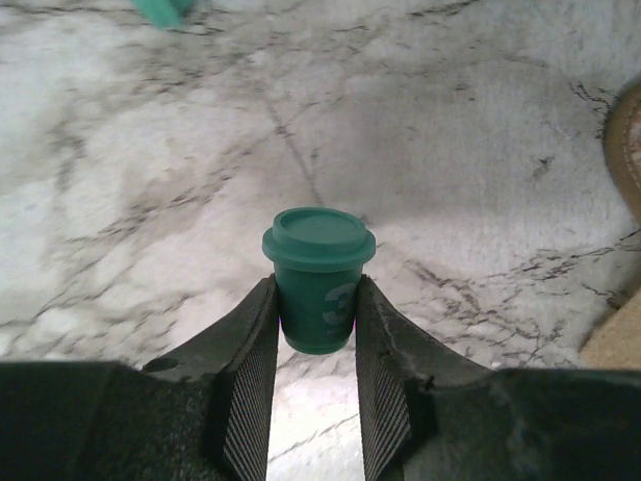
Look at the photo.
(1) depth of pixel 636,340
(in cm) Format: JSON
Solution: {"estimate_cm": 17.1}
(2) What's the camera's distance to the teal capsule @ 318,262, in cm? Format: JSON
Solution: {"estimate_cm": 11.7}
(3) Do you think pixel 128,31 or pixel 521,462 is closer to the camera? Format: JSON
Solution: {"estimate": "pixel 521,462"}
(4) I'm wondering how far the teal capsule @ 318,262 is from pixel 528,97. (in cm) Format: JSON
Solution: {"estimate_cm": 12.6}
(5) What's the camera's distance to pixel 575,96, in cm? Format: JSON
Solution: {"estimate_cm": 17.2}
(6) Guess how far pixel 319,224 is from the lens. (in cm) Format: JSON
Solution: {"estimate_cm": 13.3}
(7) camera to pixel 627,280 distance pls
(in cm) Format: JSON
Solution: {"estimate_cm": 18.2}
